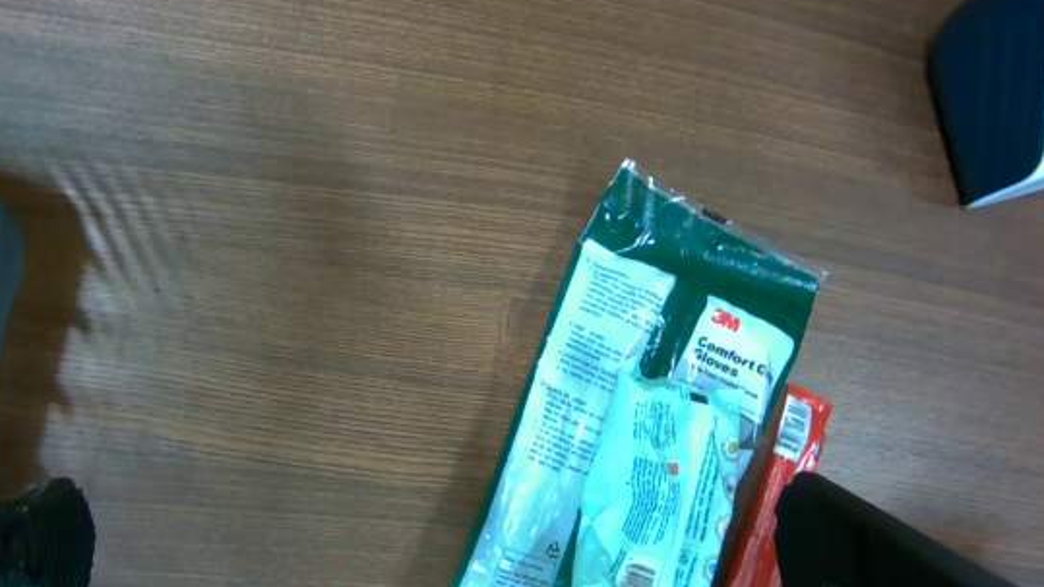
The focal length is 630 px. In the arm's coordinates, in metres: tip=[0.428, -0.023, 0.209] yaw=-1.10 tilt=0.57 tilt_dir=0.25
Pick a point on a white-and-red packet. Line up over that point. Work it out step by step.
White-and-red packet: at (754, 578)
Going straight down, the gripper lands at: (382, 402)
Gap right in the picture ~ 0.043 m
Gap up in the picture ~ -0.007 m
Picture right, in the arm's axes = (cos(yaw), sin(yaw)) = (cos(-1.10), sin(-1.10)) = (0.454, -0.891)
Picture up, in the arm's axes = (-sin(yaw), cos(yaw)) = (0.891, 0.454)
Move = gap right * picture right + gap up * picture up = 0.043 * (0.454, -0.891) + (-0.007) * (0.891, 0.454) = (0.013, -0.041) m
Target = tip + move = (0.428, -0.023) + (0.013, -0.041) = (0.441, -0.064) m
Length of the move = sqrt(0.013**2 + (-0.041)**2) = 0.043 m
Lined up before the move (within 0.02 m)? 0.043 >= 0.02, so no
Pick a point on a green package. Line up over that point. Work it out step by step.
Green package: at (686, 301)
Going straight down, the gripper lands at: (382, 402)
Gap right in the picture ~ 0.155 m
Gap up in the picture ~ 0.053 m
Picture right, in the arm's axes = (cos(yaw), sin(yaw)) = (cos(-1.10), sin(-1.10)) = (0.454, -0.891)
Picture up, in the arm's axes = (-sin(yaw), cos(yaw)) = (0.891, 0.454)
Move = gap right * picture right + gap up * picture up = 0.155 * (0.454, -0.891) + 0.053 * (0.891, 0.454) = (0.118, -0.114) m
Target = tip + move = (0.428, -0.023) + (0.118, -0.114) = (0.546, -0.137) m
Length of the move = sqrt(0.118**2 + (-0.114)**2) = 0.164 m
Lined up before the move (within 0.02 m)? 0.164 >= 0.02, so no
